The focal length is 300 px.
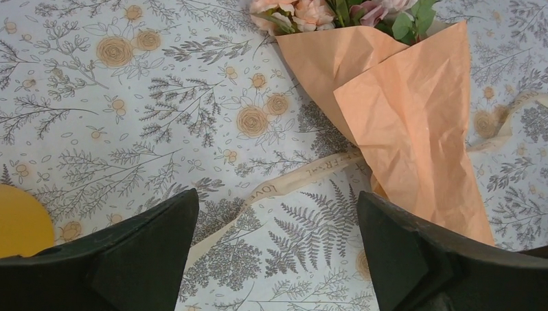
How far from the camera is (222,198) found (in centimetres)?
35.2

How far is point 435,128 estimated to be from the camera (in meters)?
0.36

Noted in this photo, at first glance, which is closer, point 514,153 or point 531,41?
point 514,153

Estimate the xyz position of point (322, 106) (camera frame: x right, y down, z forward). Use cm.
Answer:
(6.1, -6.1, 36.9)

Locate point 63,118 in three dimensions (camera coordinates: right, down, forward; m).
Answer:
(-0.234, -0.042, 0.333)

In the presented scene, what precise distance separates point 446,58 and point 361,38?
115 millimetres

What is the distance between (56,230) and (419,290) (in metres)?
0.36

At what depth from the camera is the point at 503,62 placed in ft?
1.59

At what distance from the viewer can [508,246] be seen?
1.393ft

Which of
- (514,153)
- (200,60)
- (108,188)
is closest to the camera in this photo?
(108,188)

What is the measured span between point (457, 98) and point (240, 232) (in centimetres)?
30.7

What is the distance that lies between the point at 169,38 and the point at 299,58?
16.3 centimetres

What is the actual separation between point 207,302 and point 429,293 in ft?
1.01

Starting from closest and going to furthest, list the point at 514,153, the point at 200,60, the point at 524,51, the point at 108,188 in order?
the point at 108,188, the point at 200,60, the point at 514,153, the point at 524,51

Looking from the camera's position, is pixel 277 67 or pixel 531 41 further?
pixel 531 41

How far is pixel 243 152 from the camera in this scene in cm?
36.7

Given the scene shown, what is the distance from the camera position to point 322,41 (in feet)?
1.13

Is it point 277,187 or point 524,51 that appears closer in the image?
point 277,187

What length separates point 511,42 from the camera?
0.49 metres

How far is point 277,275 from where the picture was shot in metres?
0.35

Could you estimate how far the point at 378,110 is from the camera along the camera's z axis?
330 mm

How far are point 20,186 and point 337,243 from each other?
0.36 metres

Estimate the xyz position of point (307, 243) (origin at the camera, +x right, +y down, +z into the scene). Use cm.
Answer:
(4.2, 11.0, 36.4)
